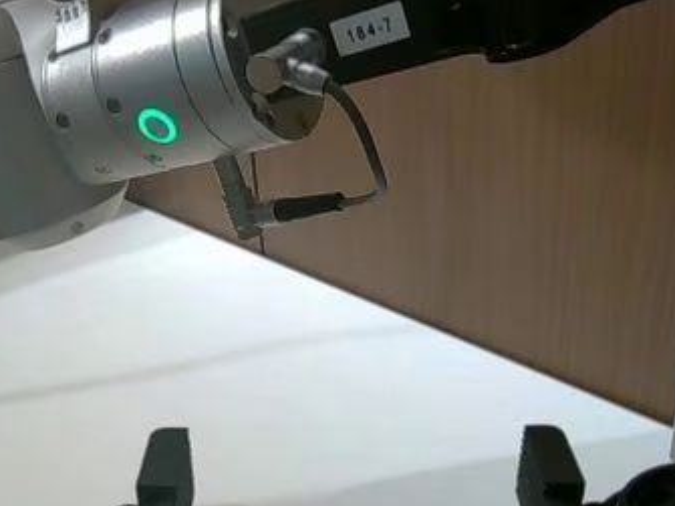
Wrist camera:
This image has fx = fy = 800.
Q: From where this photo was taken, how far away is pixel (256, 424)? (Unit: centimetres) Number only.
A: 53.4
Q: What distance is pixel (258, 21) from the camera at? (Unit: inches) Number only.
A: 8.9
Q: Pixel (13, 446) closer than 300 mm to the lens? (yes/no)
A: no
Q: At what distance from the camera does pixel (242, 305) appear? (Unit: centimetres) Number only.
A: 68.1
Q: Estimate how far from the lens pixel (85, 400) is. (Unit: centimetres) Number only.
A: 57.0
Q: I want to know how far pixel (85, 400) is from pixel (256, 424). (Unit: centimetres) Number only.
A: 13.5
